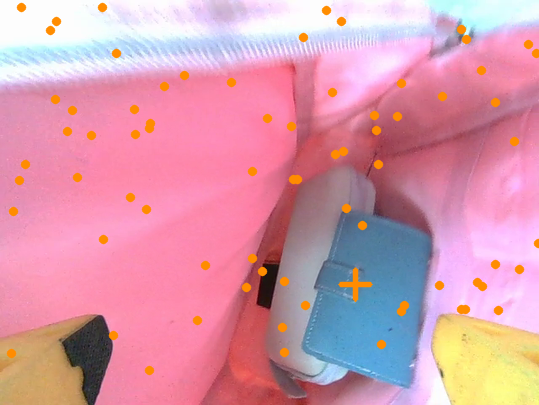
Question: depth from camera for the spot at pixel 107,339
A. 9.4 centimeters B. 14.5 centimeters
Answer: A

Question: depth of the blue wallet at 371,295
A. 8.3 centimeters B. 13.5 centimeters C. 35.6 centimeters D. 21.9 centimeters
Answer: D

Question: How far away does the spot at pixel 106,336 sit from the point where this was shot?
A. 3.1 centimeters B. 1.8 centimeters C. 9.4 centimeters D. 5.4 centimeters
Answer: C

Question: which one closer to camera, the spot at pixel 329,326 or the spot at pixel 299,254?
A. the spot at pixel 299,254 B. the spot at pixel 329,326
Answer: B

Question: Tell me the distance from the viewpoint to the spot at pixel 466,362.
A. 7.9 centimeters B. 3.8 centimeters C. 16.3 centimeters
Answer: A

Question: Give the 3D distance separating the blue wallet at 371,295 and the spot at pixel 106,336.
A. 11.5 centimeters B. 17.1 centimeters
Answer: B

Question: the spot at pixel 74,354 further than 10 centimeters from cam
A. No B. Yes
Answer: A

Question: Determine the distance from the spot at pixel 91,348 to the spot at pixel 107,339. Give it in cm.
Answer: 0.9 centimeters.

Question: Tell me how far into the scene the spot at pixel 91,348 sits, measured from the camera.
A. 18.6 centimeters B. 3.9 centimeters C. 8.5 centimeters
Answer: C

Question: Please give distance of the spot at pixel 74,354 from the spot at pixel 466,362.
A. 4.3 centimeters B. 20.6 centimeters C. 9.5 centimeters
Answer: C

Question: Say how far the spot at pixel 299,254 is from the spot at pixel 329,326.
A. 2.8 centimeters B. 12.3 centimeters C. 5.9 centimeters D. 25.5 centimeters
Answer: C

